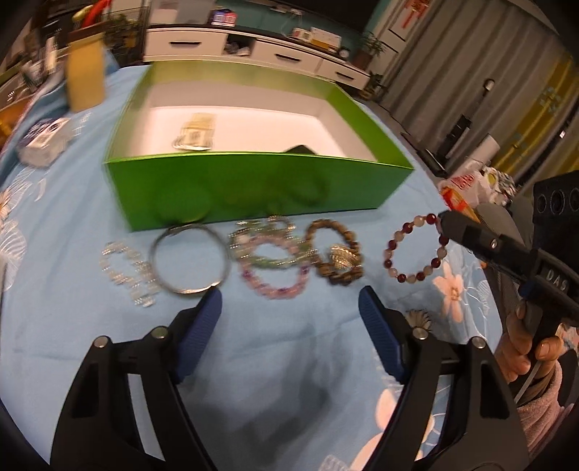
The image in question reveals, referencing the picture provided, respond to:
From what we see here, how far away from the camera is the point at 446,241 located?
4.87 inches

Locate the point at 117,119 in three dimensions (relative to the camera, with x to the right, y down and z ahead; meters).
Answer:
(-0.222, -0.143, 0.197)

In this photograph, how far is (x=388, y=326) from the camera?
0.262 ft

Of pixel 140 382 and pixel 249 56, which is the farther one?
pixel 249 56

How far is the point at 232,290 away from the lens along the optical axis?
15.1 centimetres

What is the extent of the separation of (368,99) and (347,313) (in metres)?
2.703

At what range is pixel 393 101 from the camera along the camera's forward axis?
2.136 meters

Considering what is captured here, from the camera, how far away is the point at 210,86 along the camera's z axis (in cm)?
24.0

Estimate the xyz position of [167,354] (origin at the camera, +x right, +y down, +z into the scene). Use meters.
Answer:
(-0.044, 0.045, 0.062)

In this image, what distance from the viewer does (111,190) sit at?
152 millimetres

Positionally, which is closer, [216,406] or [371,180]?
[216,406]

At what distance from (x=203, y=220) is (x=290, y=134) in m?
0.185

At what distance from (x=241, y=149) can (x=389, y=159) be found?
0.173m

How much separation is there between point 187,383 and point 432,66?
9.364 feet

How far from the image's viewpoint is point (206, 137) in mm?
144

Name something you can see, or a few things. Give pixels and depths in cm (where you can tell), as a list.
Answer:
- green box (253,184): 15.2 cm
- silver bangle (190,259)
- yellow container (84,75)
- brown bead bracelet (342,278)
- small box (45,141)
- silver chain (126,272)

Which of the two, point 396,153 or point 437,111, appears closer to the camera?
point 396,153

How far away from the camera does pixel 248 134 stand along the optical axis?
0.839 ft
